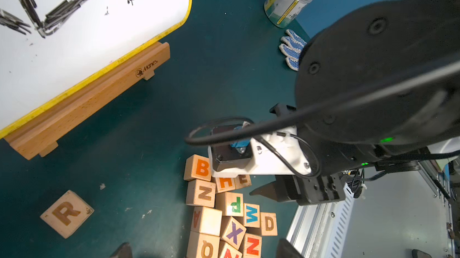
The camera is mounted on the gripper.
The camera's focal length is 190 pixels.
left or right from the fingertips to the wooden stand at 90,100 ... left
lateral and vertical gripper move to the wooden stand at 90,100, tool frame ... left by 11 cm / up by 3 cm
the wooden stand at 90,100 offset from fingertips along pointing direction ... 11 cm
